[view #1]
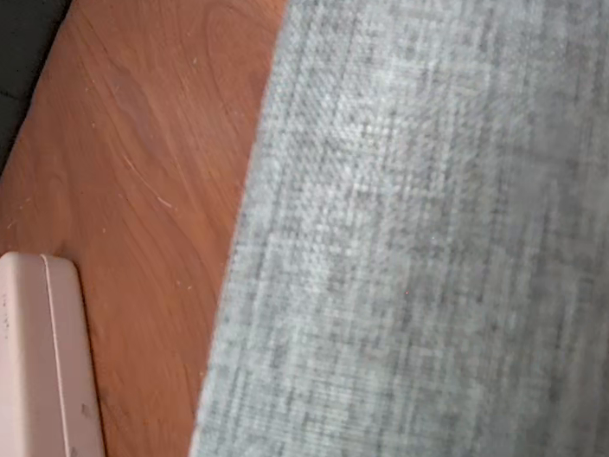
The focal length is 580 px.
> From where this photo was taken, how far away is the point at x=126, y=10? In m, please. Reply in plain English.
0.32m or so.
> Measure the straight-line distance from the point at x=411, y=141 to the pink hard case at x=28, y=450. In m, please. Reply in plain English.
approx 0.20m
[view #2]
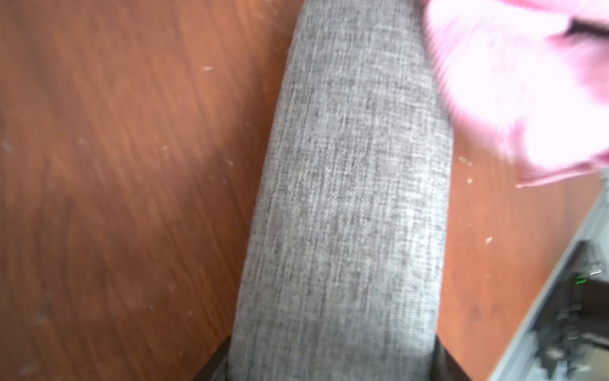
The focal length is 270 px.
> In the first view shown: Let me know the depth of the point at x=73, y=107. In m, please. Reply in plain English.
It's 0.35m away.
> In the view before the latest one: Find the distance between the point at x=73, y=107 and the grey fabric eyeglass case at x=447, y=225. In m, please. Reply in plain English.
Estimated: 0.32m.
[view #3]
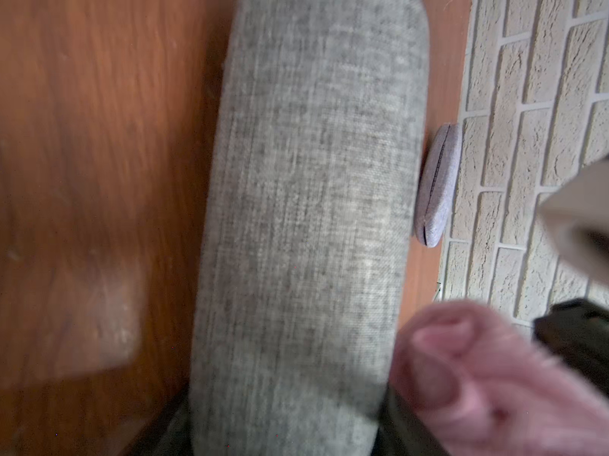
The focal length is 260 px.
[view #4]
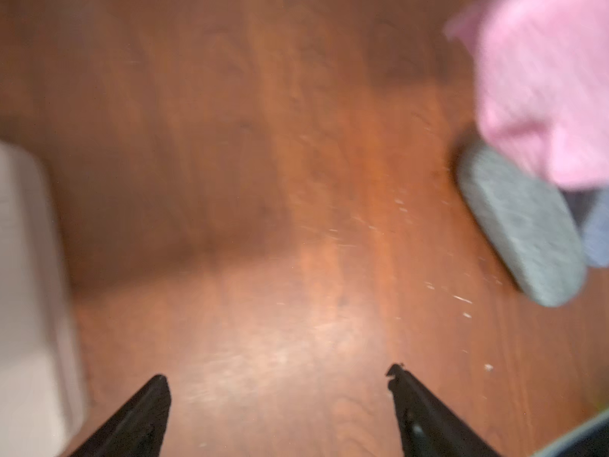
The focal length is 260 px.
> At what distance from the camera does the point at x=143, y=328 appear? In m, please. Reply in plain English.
0.16m.
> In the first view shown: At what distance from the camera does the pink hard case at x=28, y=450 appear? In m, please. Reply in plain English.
It's 0.22m away.
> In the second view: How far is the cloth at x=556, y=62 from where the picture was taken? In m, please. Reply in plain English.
Around 0.08m.
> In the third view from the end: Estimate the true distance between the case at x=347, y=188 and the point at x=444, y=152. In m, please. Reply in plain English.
approx 0.03m
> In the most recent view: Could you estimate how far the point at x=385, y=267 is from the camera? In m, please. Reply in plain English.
Estimated at 0.22m.
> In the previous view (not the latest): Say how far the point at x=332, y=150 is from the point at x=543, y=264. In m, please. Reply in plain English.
It's about 0.69m.
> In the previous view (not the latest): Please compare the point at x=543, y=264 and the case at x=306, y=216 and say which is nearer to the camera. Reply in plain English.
The closer one is the case at x=306, y=216.
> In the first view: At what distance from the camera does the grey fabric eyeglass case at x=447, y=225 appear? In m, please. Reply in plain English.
I'd estimate 0.07m.
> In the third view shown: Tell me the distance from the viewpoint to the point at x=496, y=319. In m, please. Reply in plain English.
0.10m, roughly.
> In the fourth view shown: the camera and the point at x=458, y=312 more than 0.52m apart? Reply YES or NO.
NO
